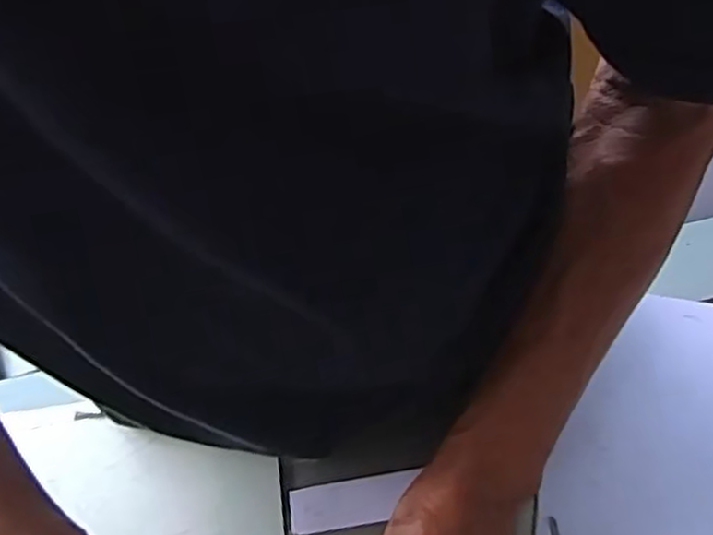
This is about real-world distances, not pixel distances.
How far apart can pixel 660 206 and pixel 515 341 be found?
0.335 ft

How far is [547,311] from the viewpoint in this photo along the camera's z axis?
340 millimetres

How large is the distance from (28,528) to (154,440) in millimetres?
141

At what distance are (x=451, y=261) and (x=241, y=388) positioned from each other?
11.0 centimetres

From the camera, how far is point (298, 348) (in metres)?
0.306

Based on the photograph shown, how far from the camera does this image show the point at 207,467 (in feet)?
1.524

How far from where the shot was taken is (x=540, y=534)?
408mm

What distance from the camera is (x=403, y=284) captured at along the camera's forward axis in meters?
0.304

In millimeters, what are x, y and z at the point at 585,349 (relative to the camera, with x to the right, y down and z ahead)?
(121, 43, 348)

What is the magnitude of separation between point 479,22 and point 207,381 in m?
0.187

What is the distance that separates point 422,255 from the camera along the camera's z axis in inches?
11.79

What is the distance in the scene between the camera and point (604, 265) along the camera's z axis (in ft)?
1.117

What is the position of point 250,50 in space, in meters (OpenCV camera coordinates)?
(-0.039, -0.084, 0.279)

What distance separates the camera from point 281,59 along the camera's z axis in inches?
11.00

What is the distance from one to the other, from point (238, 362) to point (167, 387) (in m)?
0.033

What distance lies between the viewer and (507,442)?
1.163 feet

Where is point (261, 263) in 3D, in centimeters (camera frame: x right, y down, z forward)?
(-3.3, -0.1, 26.9)
